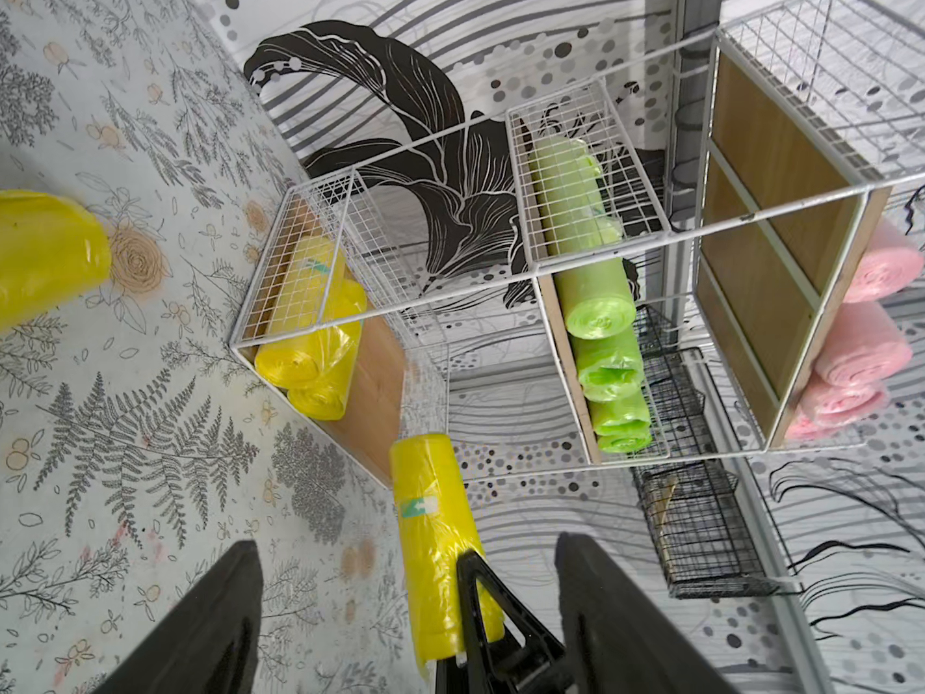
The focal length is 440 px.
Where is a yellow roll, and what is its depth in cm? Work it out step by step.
Position in the image: (439, 535)
Edge pixels: (403, 553), (480, 543)
Span in the image = √((480 − 403)² + (553 − 543)²) = 78 px
Actual span ≈ 5.5 cm
Depth = focal length × actual span / span in the image = 440 × 5.5 / 78 = 31.0 cm
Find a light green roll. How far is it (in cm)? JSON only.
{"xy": [608, 359], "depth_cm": 33.1}
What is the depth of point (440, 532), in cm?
30.3
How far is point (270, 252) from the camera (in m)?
0.414
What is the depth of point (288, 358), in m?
0.347
